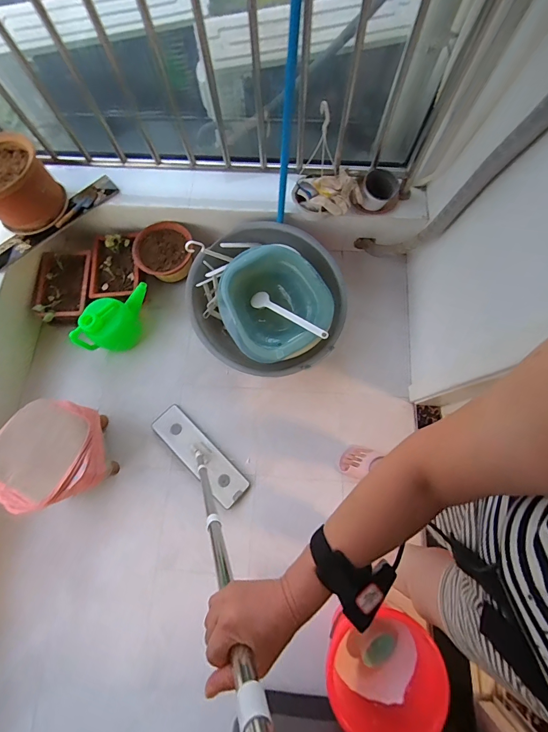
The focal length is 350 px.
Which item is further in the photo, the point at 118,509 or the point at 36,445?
the point at 118,509

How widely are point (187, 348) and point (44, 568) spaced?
881mm

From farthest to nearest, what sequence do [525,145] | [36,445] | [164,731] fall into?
[164,731] > [36,445] > [525,145]

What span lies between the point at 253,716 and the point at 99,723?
134.8cm

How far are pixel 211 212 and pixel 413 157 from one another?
725 mm

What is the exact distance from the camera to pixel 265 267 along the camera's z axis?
1193 mm

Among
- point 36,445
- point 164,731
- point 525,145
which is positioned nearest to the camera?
point 525,145

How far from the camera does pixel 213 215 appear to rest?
1258 millimetres

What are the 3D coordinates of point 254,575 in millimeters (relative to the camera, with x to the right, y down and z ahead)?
(-60, 617, 1135)

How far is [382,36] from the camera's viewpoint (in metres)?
1.022

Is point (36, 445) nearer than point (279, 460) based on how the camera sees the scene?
Yes

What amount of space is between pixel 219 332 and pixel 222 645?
100.7 cm

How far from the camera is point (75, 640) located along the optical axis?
127.1 cm

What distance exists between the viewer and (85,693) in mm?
1240

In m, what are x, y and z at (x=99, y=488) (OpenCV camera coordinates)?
(-0.608, 0.413, 1.270)

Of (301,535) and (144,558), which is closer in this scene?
(301,535)

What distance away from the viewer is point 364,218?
1207mm

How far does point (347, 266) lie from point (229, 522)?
3.496 feet

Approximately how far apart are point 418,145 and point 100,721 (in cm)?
208.5

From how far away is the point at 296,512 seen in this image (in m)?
1.185

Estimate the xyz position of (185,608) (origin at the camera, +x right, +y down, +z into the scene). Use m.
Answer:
(-0.297, 0.797, 1.270)

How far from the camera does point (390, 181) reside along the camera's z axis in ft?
3.708

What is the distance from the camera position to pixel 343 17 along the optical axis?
1.087 meters
